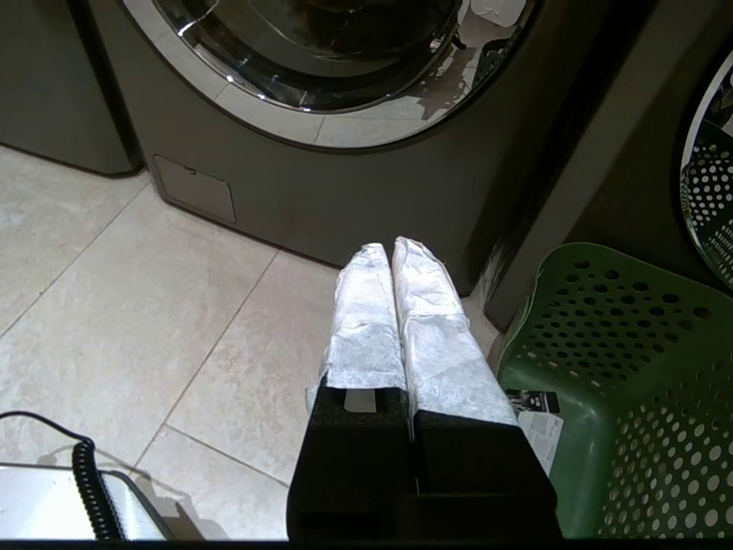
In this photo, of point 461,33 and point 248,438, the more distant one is point 248,438.
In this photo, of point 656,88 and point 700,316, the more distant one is point 700,316.
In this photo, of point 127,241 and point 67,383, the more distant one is point 127,241.
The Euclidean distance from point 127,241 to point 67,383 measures 31 centimetres.
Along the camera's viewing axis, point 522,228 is 77 centimetres out.
